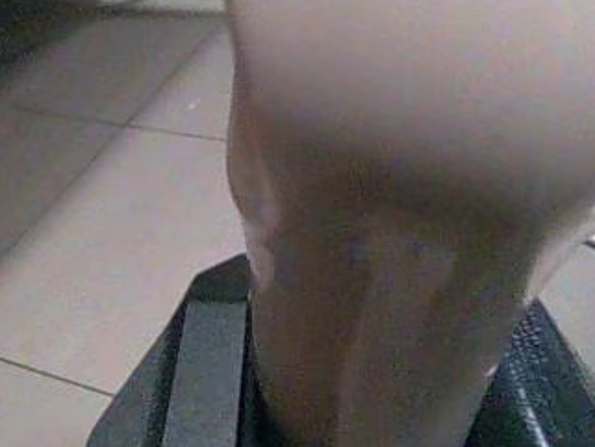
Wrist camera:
- The surface at [195, 416] — depth in millimetres? No need to be exact.
- About 62mm
- How far does the surface at [405, 444] lie from the point of view of this shot in millimetres? No need to be exact.
- About 63mm
- Checking: how far is the surface at [262, 381] from my camera right now in millimetres? No need to be exact.
- About 67mm
- Is the surface at [351, 58] out past 30mm from the camera?
- Yes
- distance from camera to the surface at [271, 373] in millimetres? No need to be exact.
- About 65mm
- If I'm looking through this camera, how far away is the surface at [451, 433] in millimetres? No need to be exact.
- About 63mm
- What depth would a depth sensor at the camera report for the surface at [180, 405] in millimetres? No need to be exact.
- About 63mm
